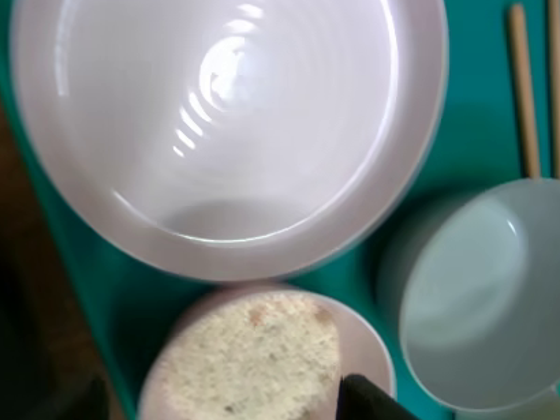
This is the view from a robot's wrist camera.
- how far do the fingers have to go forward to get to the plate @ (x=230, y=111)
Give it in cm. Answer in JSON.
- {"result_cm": 14.1}
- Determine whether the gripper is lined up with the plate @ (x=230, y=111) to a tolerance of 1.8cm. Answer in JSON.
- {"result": false}
